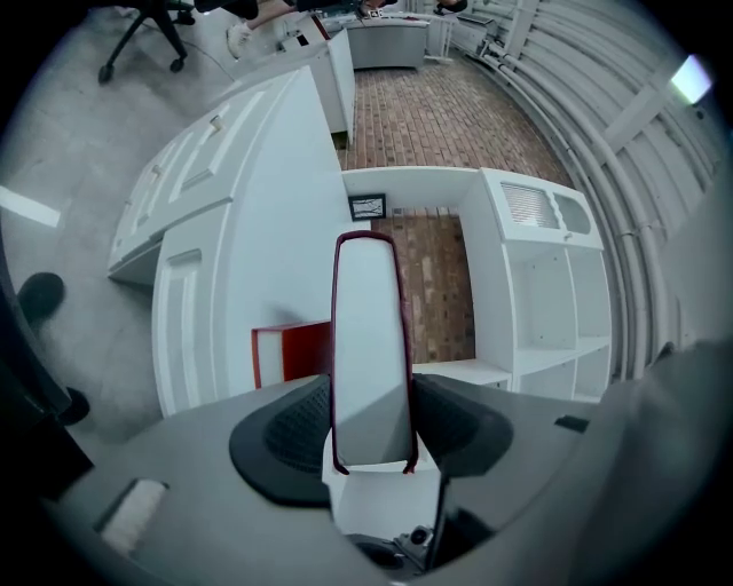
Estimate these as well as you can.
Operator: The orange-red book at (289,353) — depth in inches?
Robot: 5.8 in
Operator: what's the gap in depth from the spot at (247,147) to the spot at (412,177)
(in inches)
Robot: 16.7 in
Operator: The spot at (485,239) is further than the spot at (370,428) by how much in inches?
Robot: 18.9 in
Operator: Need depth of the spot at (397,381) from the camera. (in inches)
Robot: 3.5 in
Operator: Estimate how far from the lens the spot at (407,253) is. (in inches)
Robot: 31.5 in
